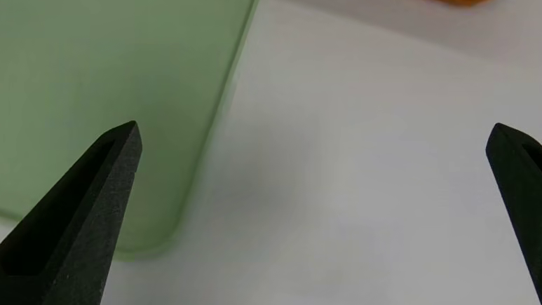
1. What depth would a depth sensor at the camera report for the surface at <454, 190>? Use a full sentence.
The depth of the surface at <454, 190> is 328 mm.
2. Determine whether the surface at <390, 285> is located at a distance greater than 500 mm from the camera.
No.
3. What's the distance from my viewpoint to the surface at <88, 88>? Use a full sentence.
The photo places the surface at <88, 88> at a depth of 324 mm.
